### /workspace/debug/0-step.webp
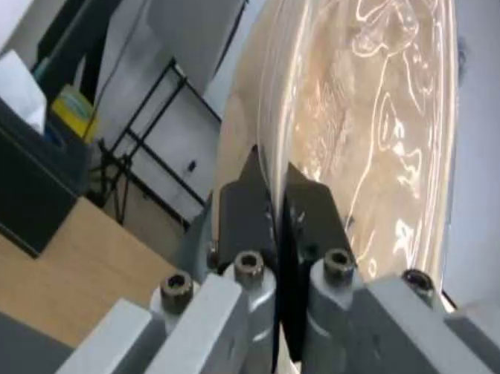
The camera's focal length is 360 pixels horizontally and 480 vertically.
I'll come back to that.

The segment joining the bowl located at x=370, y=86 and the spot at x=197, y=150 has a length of 2847 millimeters.
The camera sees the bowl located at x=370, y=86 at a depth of 180 millimeters.
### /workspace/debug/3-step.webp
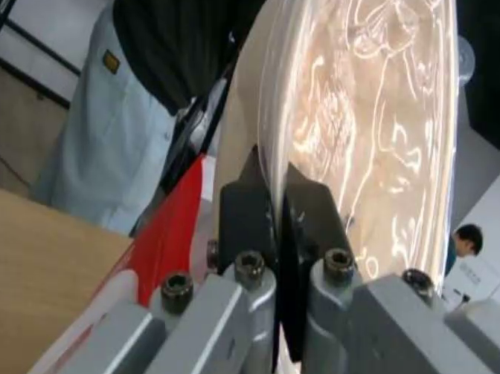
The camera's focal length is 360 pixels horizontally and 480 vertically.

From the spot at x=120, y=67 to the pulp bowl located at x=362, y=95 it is 877 millimeters.
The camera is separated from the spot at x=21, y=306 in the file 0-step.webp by 404 millimeters.
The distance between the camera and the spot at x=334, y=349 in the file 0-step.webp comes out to 96 millimeters.
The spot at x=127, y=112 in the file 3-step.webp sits 942 millimeters from the camera.
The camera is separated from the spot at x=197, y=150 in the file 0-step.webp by 2977 millimeters.
